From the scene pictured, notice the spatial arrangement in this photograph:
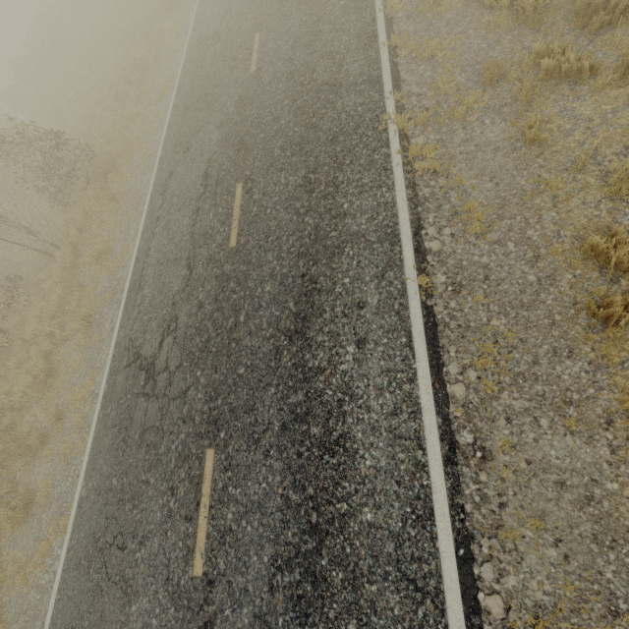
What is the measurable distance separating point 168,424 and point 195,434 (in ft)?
2.47

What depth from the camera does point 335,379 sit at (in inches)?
193

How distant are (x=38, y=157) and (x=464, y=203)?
1358 cm

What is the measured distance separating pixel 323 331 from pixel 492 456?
288 centimetres

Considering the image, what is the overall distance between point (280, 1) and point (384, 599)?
14439 mm

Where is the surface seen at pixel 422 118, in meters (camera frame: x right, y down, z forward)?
(2.03, -3.69, 5.92)

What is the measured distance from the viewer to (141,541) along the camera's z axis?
544 cm

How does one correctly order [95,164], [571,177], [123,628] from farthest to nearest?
[95,164] → [123,628] → [571,177]

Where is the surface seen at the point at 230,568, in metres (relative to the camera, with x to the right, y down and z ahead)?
(-1.23, 3.71, 4.60)

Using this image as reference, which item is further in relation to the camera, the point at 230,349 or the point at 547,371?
the point at 230,349

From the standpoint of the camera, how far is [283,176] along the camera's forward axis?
22.8 feet

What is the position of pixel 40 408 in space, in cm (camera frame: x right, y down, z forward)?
(-737, 253, 847)

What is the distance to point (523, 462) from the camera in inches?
149

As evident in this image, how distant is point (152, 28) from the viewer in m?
14.0

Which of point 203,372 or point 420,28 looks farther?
point 420,28

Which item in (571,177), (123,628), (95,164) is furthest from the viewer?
(95,164)

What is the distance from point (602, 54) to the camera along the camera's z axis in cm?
504

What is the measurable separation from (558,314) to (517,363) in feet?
2.74

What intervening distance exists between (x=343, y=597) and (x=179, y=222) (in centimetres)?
824

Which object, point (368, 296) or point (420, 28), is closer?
point (368, 296)

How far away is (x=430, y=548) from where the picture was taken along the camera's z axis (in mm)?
3756

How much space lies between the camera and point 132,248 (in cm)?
915

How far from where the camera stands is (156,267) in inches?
314
